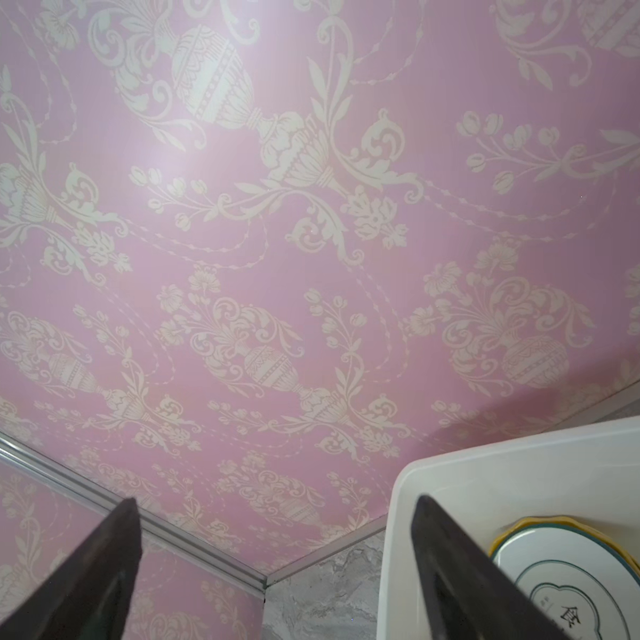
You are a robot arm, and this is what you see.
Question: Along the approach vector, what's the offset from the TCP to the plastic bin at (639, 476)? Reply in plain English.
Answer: To be level with the plastic bin at (639, 476), the gripper must still advance 185 mm.

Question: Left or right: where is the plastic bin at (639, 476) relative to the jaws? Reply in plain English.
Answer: To reach the plastic bin at (639, 476), the hand has to go right.

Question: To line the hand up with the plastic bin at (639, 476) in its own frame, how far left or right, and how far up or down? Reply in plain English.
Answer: To center the plastic bin at (639, 476) on the tool axis, the gripper moves 354 mm right and 198 mm down.

